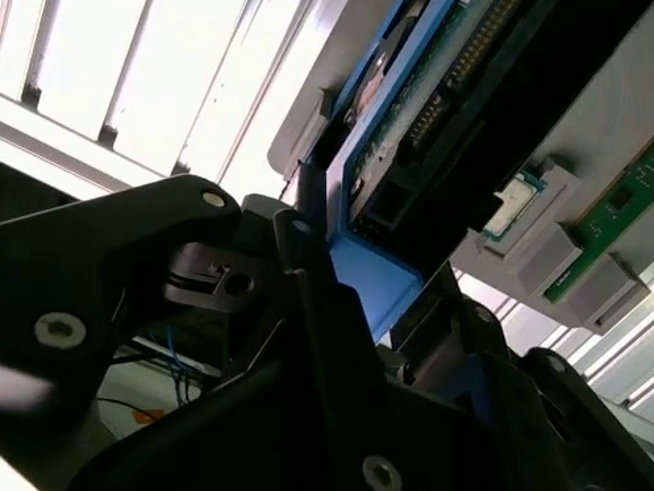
Input: Please estimate how far point [91, 437] lies from point [540, 216]. Give it in m.
Output: 0.236 m
Input: I need to know which of point [479, 400] and point [0, 473] is farther from the camera.
Output: point [479, 400]
Input: How distant is point [479, 400] from point [0, 473]? Give it in m.
Output: 0.074 m
Input: How far is point [637, 323] from where the picture was taken? Give it in m.
Output: 0.306 m
Input: Camera distance of point [540, 216]? Give it in m.
Output: 0.256 m
Input: Report the depth value at point [91, 437]. Give it in m.
Output: 0.066 m
Input: Check whether the distance from the camera to point [321, 257] exceeds 0.04 m.
Output: yes
